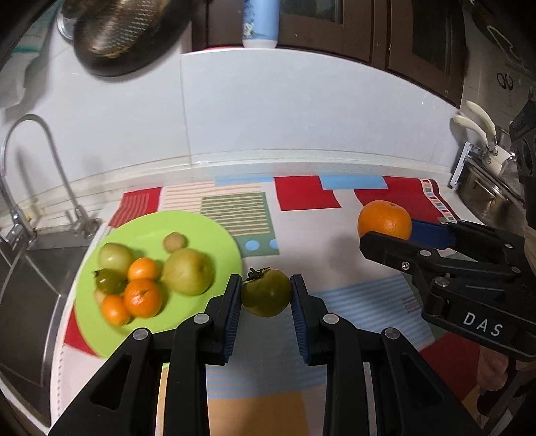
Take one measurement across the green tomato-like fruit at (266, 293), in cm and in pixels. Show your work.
Physical span ~ 2.8 cm
Opposite edges: (266, 268), (266, 317)
Apparent span = 317 - 268 = 49 px
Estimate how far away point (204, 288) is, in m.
0.190
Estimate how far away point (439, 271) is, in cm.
7.1
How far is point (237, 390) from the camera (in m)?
0.135
